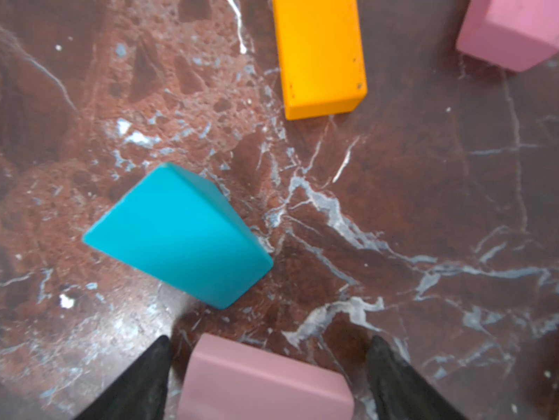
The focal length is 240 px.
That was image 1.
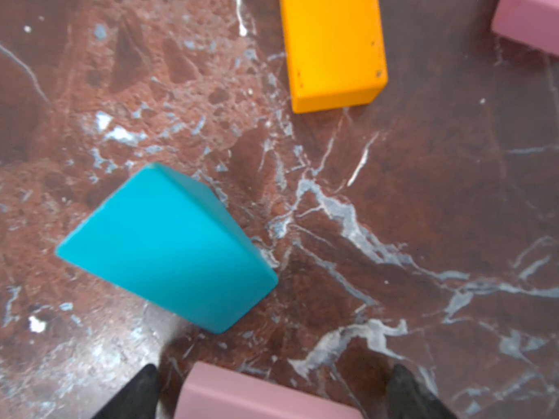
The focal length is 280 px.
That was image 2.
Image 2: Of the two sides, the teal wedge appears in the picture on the left.
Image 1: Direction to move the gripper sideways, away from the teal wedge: right.
